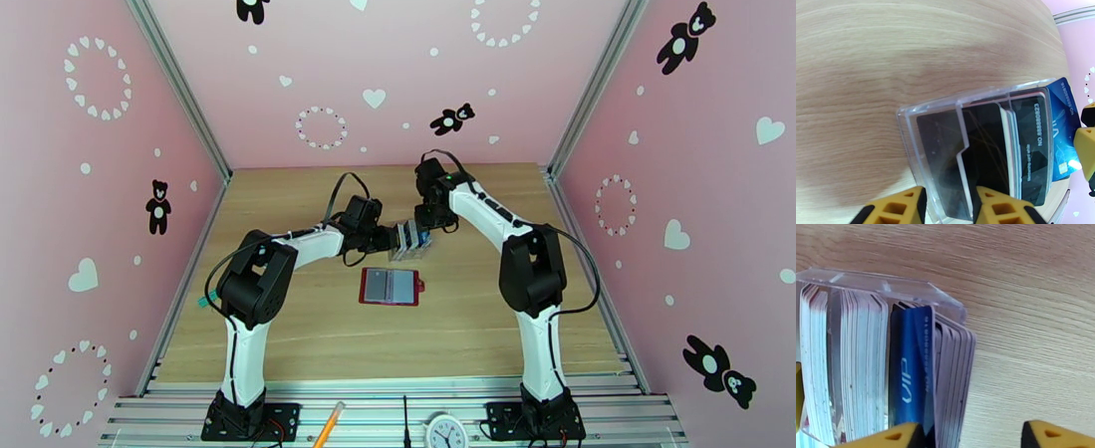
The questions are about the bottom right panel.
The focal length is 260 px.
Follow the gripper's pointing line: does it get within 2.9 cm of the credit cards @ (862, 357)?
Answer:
no
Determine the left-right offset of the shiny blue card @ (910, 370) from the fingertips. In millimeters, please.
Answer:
left: 25 mm
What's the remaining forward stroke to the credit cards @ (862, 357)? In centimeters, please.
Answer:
approx. 2.2 cm
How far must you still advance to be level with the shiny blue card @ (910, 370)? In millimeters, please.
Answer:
approx. 17 mm
